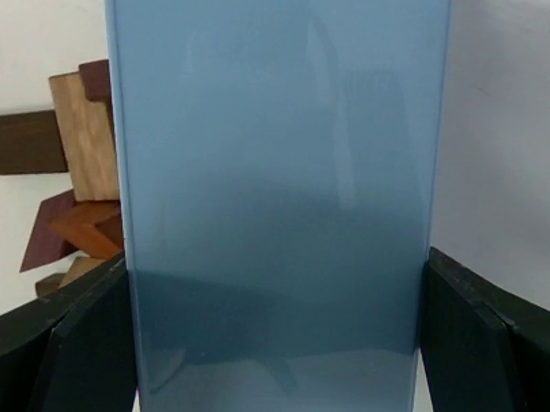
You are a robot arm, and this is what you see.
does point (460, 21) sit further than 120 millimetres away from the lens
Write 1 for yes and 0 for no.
1

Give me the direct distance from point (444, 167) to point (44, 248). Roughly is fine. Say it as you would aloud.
one hundred ninety-six millimetres

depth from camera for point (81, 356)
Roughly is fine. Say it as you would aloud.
ninety-seven millimetres

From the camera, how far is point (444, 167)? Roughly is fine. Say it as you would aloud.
two hundred millimetres

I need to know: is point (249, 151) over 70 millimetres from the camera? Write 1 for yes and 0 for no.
1

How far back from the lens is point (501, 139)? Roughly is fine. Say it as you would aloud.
one hundred eighty-nine millimetres

